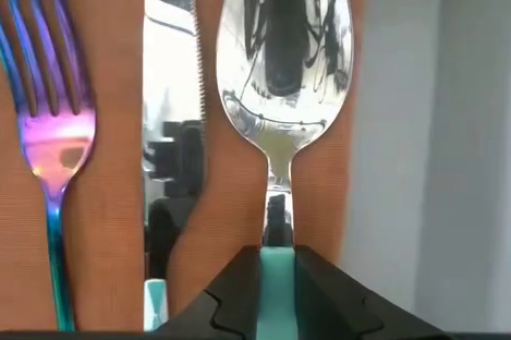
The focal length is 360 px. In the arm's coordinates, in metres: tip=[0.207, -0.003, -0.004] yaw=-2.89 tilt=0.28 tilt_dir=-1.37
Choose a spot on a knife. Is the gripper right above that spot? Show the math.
Knife: pixel (168, 130)
Spot straight below the gripper: (274, 259)
Gap right in the image ≈ -0.032 m
Gap up in the image ≈ 0.039 m
Image right, in the arm's axes = (cos(yaw), sin(yaw)) = (cos(-2.89), sin(-2.89)) = (-0.969, -0.249)
Image up, in the arm's axes = (-sin(yaw), cos(yaw)) = (0.249, -0.969)
Move = gap right × image right + gap up × image up = -0.032 × (-0.969, -0.249) + 0.039 × (0.249, -0.969) = (0.041, -0.030) m
New position = tip + move = (0.207, -0.003) + (0.041, -0.030) = (0.248, -0.033) m
Distance to move = √(0.041² + (-0.030)²) = 0.051 m
Lined up (within 0.02 m)? 0.051 ≥ 0.02, so no
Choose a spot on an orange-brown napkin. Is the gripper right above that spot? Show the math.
Orange-brown napkin: pixel (109, 240)
Spot straight below the gripper: (274, 259)
Gap right in the image ≈ -0.051 m
Gap up in the image ≈ 0.005 m
Image right, in the arm's axes = (cos(yaw), sin(yaw)) = (cos(-2.89), sin(-2.89)) = (-0.969, -0.249)
Image up, in the arm's axes = (-sin(yaw), cos(yaw)) = (0.249, -0.969)
Move = gap right × image right + gap up × image up = -0.051 × (-0.969, -0.249) + 0.005 × (0.249, -0.969) = (0.051, 0.008) m
New position = tip + move = (0.207, -0.003) + (0.051, 0.008) = (0.258, 0.005) m
Distance to move = √(0.051² + 0.008²) = 0.052 m
Lined up (within 0.02 m)? 0.052 ≥ 0.02, so no
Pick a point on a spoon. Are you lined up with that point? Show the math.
Spoon: pixel (284, 75)
Spot straight below the gripper: (274, 259)
Gap right in the image ≈ 0.003 m
Gap up in the image ≈ 0.055 m
Image right, in the arm's axes = (cos(yaw), sin(yaw)) = (cos(-2.89), sin(-2.89)) = (-0.969, -0.249)
Image up, in the arm's axes = (-sin(yaw), cos(yaw)) = (0.249, -0.969)
Move = gap right × image right + gap up × image up = 0.003 × (-0.969, -0.249) + 0.055 × (0.249, -0.969) = (0.011, -0.054) m
New position = tip + move = (0.207, -0.003) + (0.011, -0.054) = (0.218, -0.057) m
Distance to move = √(0.011² + (-0.054)²) = 0.055 m
Lined up (within 0.02 m)? 0.055 ≥ 0.02, so no
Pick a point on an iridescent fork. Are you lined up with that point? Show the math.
Iridescent fork: pixel (55, 120)
Spot straight below the gripper: (274, 259)
Gap right in the image ≈ -0.067 m
Gap up in the image ≈ 0.043 m
Image right, in the arm's axes = (cos(yaw), sin(yaw)) = (cos(-2.89), sin(-2.89)) = (-0.969, -0.249)
Image up, in the arm's axes = (-sin(yaw), cos(yaw)) = (0.249, -0.969)
Move = gap right × image right + gap up × image up = -0.067 × (-0.969, -0.249) + 0.043 × (0.249, -0.969) = (0.076, -0.025) m
New position = tip + move = (0.207, -0.003) + (0.076, -0.025) = (0.283, -0.028) m
Distance to move = √(0.076² + (-0.025)²) = 0.080 m
Lined up (within 0.02 m)? 0.080 ≥ 0.02, so no
